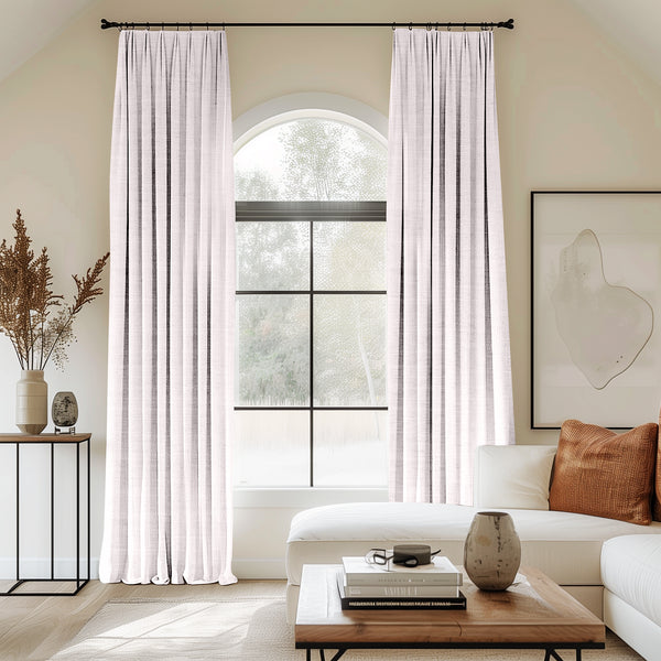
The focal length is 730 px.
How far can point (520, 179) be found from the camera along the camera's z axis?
3.91 metres

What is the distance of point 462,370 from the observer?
12.3 feet

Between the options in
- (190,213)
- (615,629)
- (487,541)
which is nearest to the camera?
(487,541)

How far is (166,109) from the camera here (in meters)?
3.83

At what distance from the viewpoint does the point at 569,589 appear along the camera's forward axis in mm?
2859

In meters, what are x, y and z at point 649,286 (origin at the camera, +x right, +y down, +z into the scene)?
(1.68, -0.23, 3.88)

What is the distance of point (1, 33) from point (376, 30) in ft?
6.19

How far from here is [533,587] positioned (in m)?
2.17

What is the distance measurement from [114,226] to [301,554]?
6.36ft

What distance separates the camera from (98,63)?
3914 millimetres

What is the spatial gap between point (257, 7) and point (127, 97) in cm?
85

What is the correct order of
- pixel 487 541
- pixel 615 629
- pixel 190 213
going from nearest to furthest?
pixel 487 541
pixel 615 629
pixel 190 213

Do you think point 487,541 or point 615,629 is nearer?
point 487,541

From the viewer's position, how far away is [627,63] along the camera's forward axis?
3.92 metres

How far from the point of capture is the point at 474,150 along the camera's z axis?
12.5ft

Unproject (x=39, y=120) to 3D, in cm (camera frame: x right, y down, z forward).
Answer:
(-155, -111, 390)

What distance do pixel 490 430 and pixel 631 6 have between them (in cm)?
218

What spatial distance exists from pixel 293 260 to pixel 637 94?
2044mm

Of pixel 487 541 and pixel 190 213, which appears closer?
pixel 487 541

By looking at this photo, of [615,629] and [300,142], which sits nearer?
[615,629]

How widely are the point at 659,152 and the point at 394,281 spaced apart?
1588 mm

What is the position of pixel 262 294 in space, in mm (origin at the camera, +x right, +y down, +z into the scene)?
(-372, -197, 4035)

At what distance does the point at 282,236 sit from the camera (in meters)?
4.05
